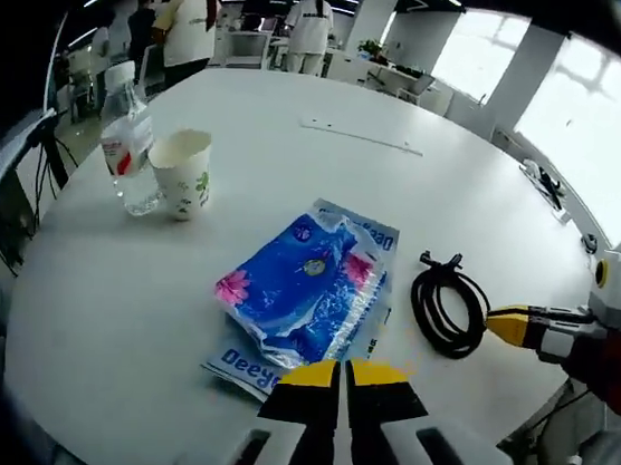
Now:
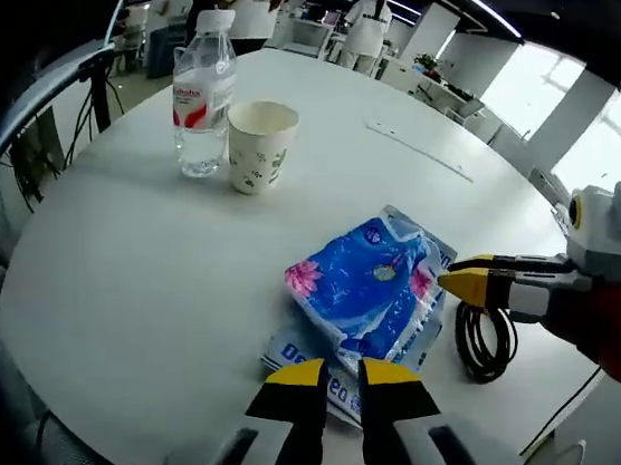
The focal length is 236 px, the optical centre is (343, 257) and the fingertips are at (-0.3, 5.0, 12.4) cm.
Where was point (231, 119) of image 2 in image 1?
[151, 159]
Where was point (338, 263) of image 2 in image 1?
[269, 267]
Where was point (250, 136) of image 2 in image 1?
[167, 170]
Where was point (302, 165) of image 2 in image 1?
[234, 178]
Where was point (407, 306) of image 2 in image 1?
[344, 295]
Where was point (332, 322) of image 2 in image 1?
[259, 324]
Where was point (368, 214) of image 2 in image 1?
[297, 212]
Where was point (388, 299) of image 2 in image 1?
[317, 291]
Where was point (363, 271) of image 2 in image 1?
[293, 269]
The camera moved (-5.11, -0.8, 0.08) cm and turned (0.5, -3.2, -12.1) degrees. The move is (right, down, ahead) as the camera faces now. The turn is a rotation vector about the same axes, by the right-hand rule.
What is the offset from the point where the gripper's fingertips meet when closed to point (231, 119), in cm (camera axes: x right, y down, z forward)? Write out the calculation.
Match in image 1: (151, 159)
Lens distortion: too large to triangulate
Depth ≈ 16.6 cm
Right of the camera ≈ -9.9 cm
Down from the camera ≈ -12.2 cm
From the fingertips = (right, down, depth) - fingertips = (-9.9, -12.2, 16.6) - (-0.3, 5.0, 12.4) = (-9.6, -17.2, 4.2) cm
Would closing now pinch that exact spot? no
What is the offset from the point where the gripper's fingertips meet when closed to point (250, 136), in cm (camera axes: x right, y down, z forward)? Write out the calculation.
Match in image 1: (167, 170)
Lens distortion: too large to triangulate
Depth ≈ 15.7 cm
Right of the camera ≈ -7.2 cm
Down from the camera ≈ -9.4 cm
From the fingertips = (right, down, depth) - fingertips = (-7.2, -9.4, 15.7) - (-0.3, 5.0, 12.4) = (-6.9, -14.4, 3.3) cm
Would closing now pinch that exact spot? no
